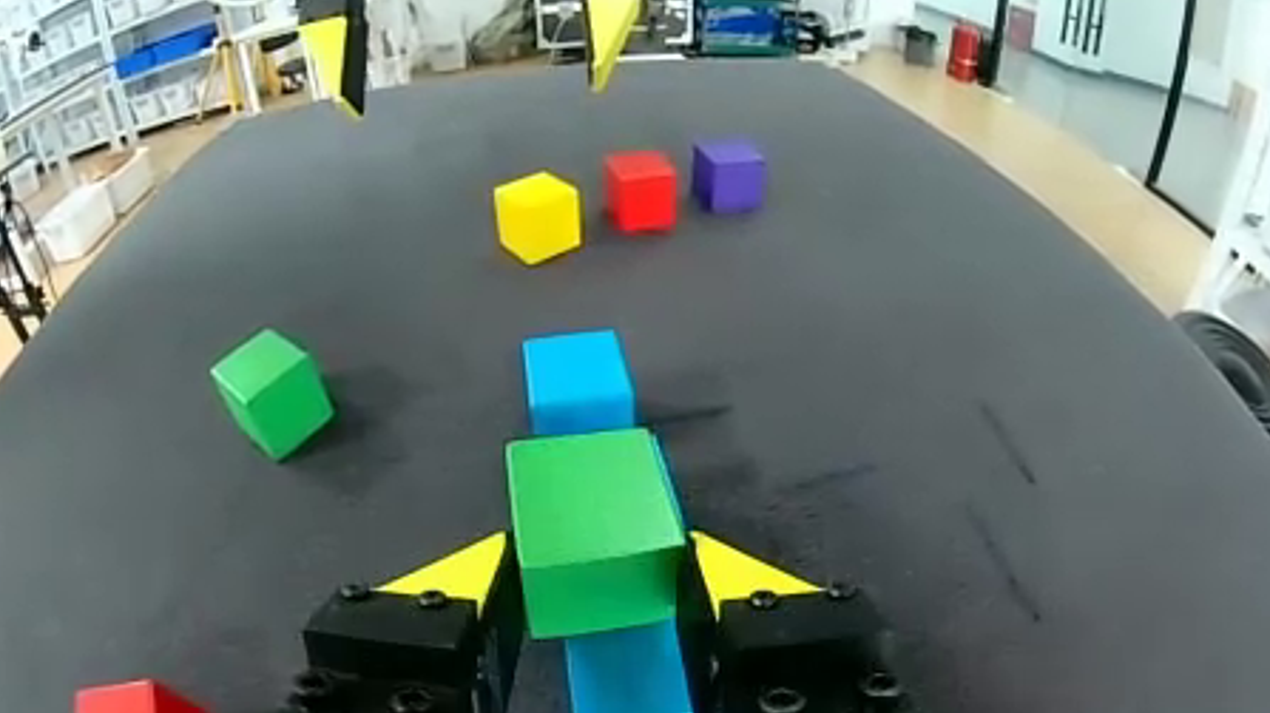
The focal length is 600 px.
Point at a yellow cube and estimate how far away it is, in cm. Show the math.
Location: (538, 217)
Edges: (495, 218), (581, 218)
Apparent span = 581 - 495 = 86 px
Actual span ≈ 4.1 cm
Distance = focal length * actual span / apparent span = 600 * 4.1 / 86 = 28.6 cm
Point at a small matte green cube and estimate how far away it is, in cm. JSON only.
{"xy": [595, 524], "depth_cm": 10.0}
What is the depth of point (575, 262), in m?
0.281
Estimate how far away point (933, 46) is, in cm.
373.8
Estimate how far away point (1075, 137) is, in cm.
289.9
